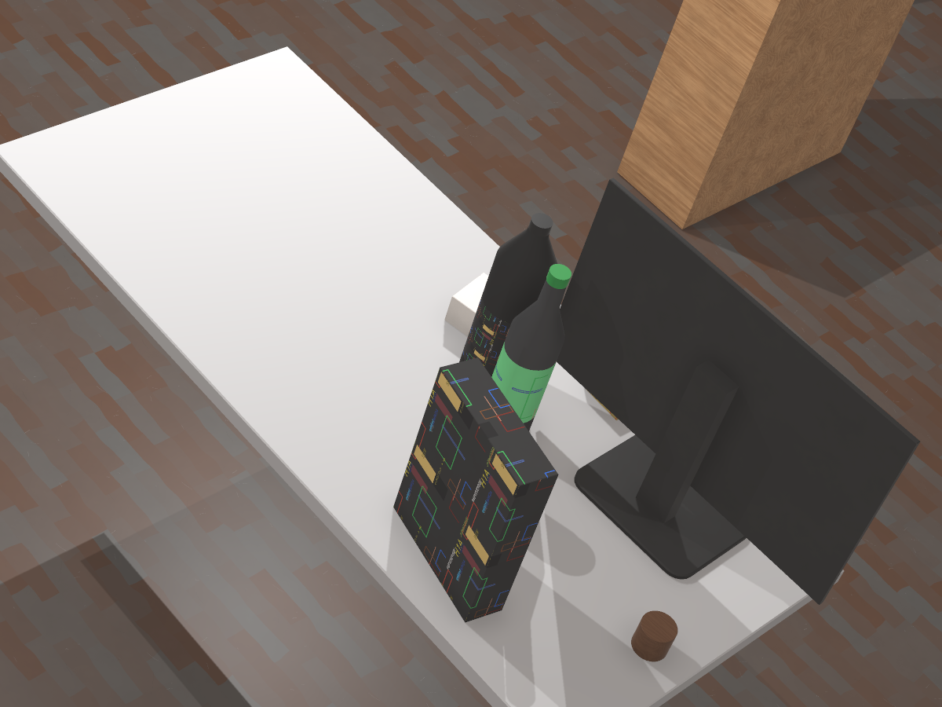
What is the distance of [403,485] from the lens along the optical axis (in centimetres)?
260.7

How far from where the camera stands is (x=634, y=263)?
2.611 meters

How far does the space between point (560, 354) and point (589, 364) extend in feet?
0.177

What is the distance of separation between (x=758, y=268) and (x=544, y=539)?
6.105ft

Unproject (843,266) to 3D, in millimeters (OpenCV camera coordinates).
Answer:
(844, -197, 4470)

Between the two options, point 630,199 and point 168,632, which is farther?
point 168,632

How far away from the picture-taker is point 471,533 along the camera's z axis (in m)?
2.474

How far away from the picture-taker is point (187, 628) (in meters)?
3.369

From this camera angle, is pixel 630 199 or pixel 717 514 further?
pixel 717 514

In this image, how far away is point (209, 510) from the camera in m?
3.556

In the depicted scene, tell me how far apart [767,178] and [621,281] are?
2.000m

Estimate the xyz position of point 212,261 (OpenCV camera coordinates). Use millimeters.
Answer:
(-378, -135, 2885)

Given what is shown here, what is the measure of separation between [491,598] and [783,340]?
0.496 metres

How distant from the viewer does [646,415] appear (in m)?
2.709

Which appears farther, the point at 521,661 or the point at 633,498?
the point at 633,498

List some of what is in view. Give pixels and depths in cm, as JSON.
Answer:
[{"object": "cylinder", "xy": [654, 635], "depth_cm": 254.3}, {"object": "bottle", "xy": [533, 348], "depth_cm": 264.5}]

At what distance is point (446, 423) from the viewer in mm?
2469

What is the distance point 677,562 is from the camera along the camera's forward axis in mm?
2685
